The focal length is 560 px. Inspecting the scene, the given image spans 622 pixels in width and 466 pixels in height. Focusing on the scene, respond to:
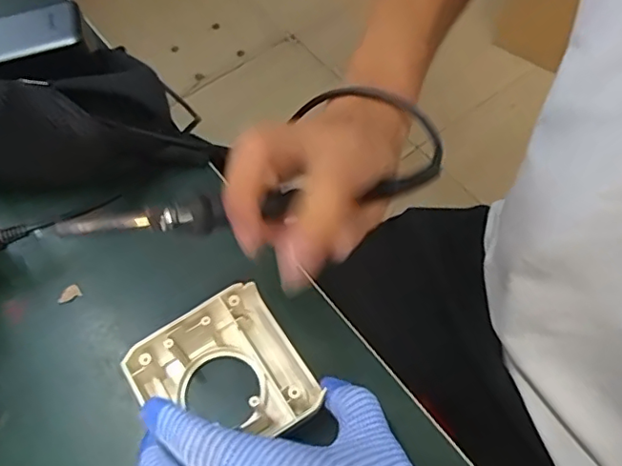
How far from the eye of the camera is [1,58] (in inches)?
16.44

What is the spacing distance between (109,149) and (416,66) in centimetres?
22.0

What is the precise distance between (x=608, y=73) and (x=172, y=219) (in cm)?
24.8

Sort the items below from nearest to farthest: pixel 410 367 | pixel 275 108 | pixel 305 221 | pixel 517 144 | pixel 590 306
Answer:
pixel 305 221 → pixel 590 306 → pixel 410 367 → pixel 517 144 → pixel 275 108

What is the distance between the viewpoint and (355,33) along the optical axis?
5.291 ft

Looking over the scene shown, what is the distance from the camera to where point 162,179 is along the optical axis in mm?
418

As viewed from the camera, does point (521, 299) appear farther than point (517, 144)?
No

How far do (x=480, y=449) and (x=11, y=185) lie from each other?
21.35 inches

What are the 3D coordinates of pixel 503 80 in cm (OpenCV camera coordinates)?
(46.7, -37.1, 140.2)

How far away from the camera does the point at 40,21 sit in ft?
1.406

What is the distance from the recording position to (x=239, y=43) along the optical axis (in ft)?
5.120

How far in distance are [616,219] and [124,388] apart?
306 millimetres

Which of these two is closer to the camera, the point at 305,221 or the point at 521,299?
the point at 305,221

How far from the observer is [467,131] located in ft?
4.576

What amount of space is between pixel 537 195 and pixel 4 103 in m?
0.372

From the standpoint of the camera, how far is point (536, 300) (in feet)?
1.323

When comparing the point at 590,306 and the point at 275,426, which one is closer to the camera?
the point at 275,426

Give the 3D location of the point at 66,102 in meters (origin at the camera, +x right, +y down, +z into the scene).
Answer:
(-0.167, -0.089, 0.383)

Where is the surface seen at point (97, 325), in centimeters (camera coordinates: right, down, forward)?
(-14.0, 6.1, 36.4)

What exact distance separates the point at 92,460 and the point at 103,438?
1.3 cm

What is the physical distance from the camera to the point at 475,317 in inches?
23.26

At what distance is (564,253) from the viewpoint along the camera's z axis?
369 mm

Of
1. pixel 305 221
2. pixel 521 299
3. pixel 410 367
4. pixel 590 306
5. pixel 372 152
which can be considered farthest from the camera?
pixel 410 367
